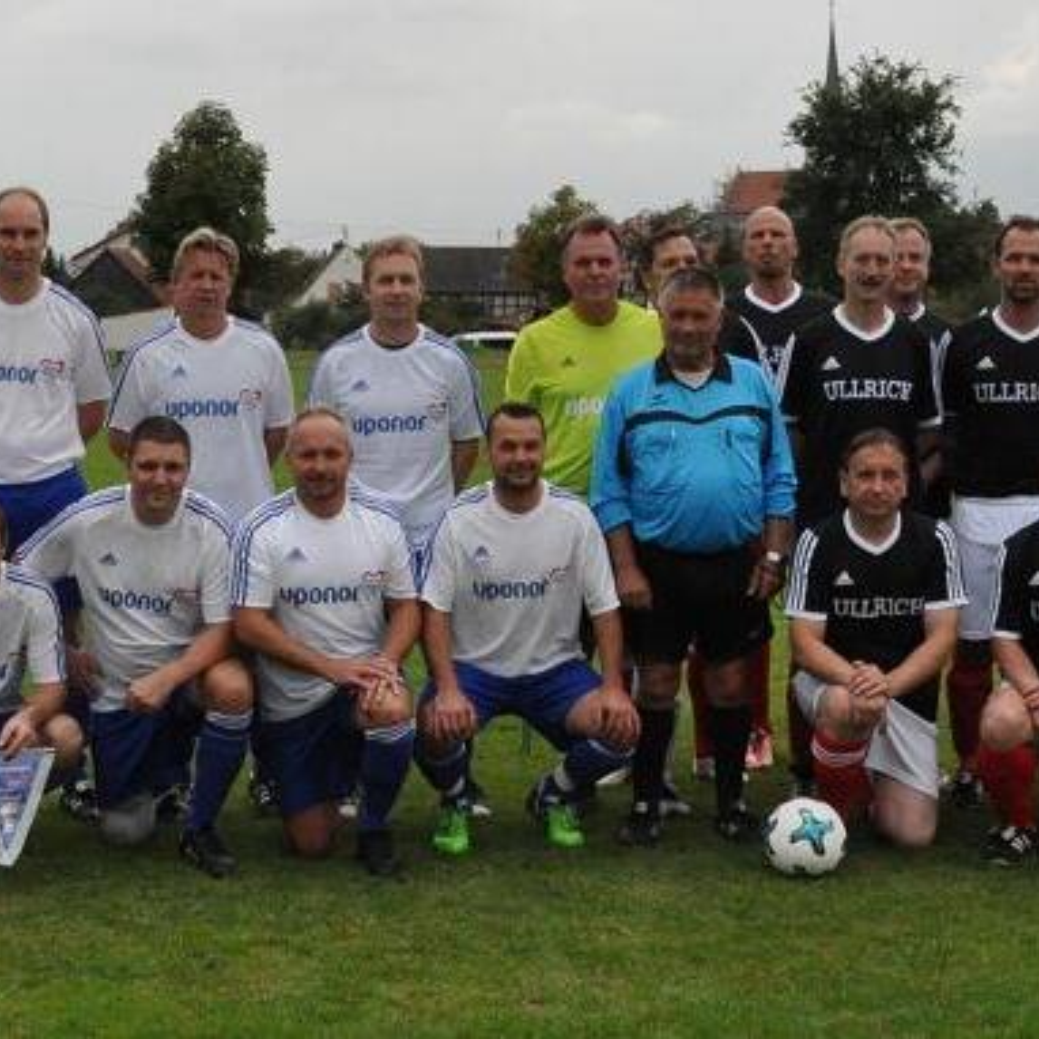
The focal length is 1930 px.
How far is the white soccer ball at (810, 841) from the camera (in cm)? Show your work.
Edge pixels: (762, 836), (847, 836)
Physical size ≈ 24.5 cm
Size in the image = 847 - 762 = 85 px
Depth = focal length × physical size / size in the image = 1930 × 24.5 / 85 = 556.3 cm
